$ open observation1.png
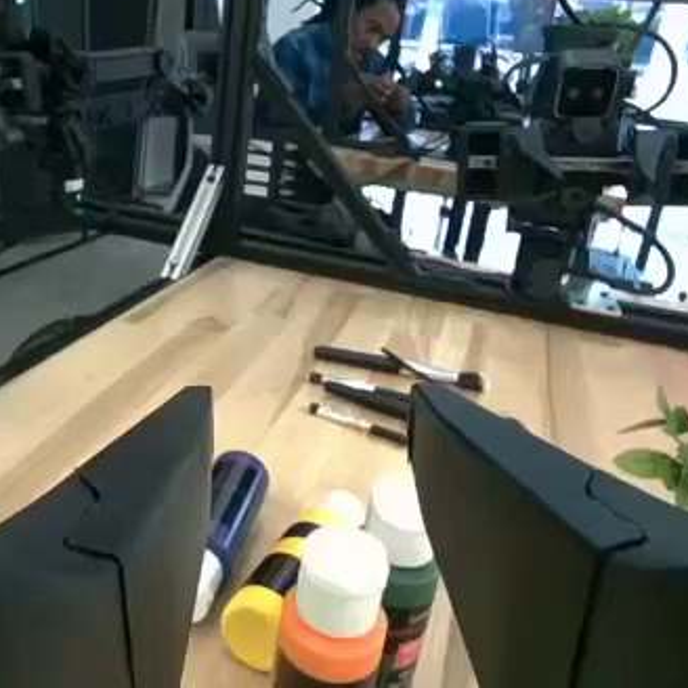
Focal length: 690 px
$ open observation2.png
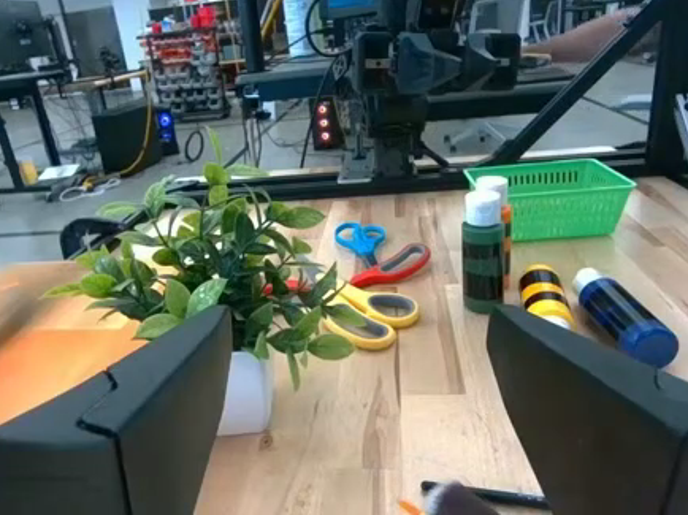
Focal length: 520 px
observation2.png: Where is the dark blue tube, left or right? Right
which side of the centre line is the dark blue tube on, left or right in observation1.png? Left
